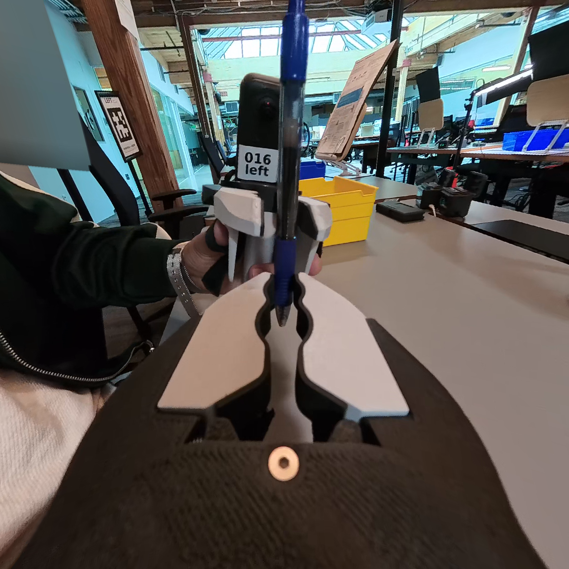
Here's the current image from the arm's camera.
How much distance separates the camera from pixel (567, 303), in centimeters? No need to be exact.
30 cm
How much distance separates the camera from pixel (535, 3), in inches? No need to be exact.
200 in
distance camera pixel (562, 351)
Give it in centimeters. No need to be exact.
24 cm
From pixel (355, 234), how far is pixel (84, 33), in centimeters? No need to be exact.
680 cm
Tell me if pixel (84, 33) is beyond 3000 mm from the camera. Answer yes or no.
yes
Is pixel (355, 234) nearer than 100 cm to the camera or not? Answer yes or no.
yes
